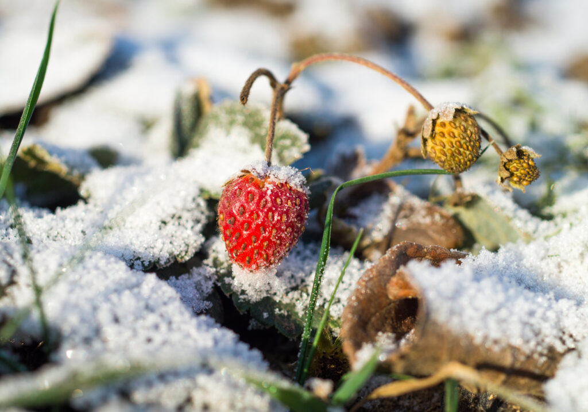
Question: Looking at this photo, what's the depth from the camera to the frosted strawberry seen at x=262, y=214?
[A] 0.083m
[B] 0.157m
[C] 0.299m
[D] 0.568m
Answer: A

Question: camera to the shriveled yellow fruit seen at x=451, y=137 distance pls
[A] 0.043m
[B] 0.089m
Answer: B

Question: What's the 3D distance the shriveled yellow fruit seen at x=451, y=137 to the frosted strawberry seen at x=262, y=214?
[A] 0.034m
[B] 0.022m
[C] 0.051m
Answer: A

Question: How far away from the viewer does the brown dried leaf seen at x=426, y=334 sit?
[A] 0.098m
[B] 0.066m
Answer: B

